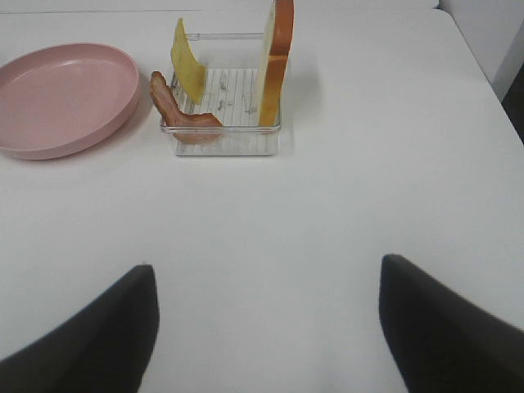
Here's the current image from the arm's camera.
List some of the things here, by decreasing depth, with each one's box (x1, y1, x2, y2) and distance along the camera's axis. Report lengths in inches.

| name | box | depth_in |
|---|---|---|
| wire dish rack | [160, 34, 281, 156] | 22.6 |
| pink plate | [0, 43, 139, 160] | 21.1 |

